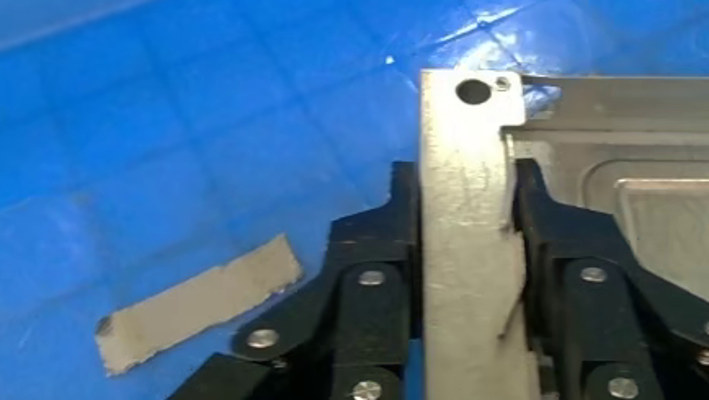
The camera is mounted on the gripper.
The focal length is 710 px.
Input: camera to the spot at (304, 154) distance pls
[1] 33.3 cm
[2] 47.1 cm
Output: [1]
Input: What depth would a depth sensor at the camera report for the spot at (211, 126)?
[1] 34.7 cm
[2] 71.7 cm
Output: [1]
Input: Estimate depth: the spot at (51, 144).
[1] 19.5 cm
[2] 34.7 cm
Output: [2]
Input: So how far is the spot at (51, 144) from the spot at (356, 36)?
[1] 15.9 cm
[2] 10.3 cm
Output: [1]
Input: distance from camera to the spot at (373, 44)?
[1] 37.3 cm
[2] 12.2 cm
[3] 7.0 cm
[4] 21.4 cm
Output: [1]
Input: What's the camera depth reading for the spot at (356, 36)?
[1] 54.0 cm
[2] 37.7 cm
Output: [2]
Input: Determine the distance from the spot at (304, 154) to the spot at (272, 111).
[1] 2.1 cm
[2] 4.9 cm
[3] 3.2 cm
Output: [3]
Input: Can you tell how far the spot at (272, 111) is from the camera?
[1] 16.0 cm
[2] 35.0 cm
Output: [2]
